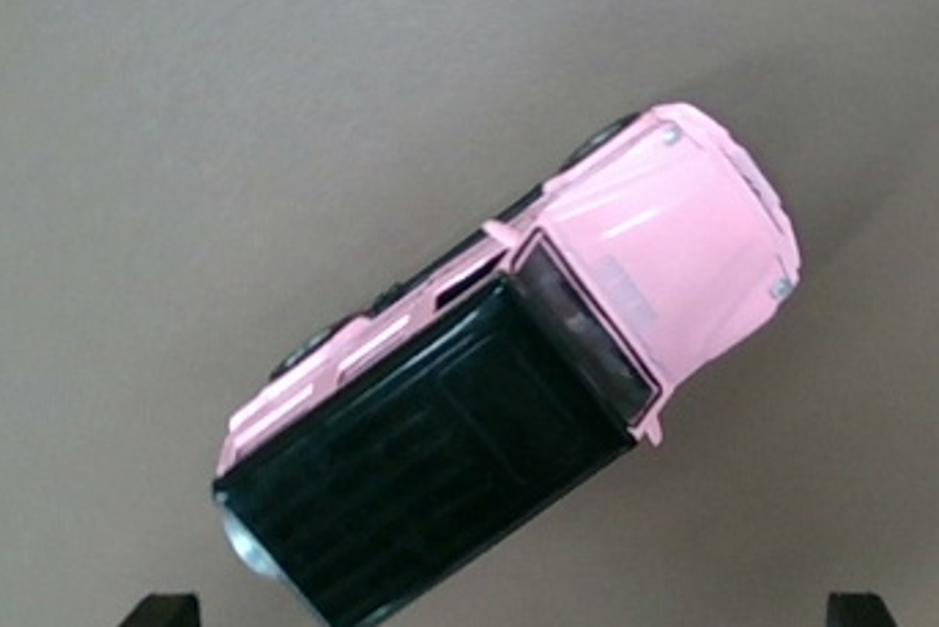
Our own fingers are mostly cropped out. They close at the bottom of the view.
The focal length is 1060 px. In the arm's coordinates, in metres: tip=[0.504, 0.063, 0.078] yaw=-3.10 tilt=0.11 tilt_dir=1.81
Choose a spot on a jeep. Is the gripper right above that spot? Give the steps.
Jeep: at (521, 398)
Going straight down, the gripper lands at: (525, 496)
Gap right in the image ≈ 0.000 m
Gap up in the image ≈ 0.020 m
Image right, in the arm's axes = (cos(yaw), sin(yaw)) = (cos(-3.10), sin(-3.10)) = (-0.999, -0.042)
Image up, in the arm's axes = (-sin(yaw), cos(yaw)) = (0.042, -0.999)
Move = gap right × image right + gap up × image up = 0.000 × (-0.999, -0.042) + 0.020 × (0.042, -0.999) = (0.001, -0.020) m
Target = tip + move = (0.504, 0.063) + (0.001, -0.020) = (0.505, 0.043) m
Length of the move = √(0.001² + (-0.020)²) = 0.02002 m
Lined up (within 0.02 m)? 0.02002 ≥ 0.02, so no
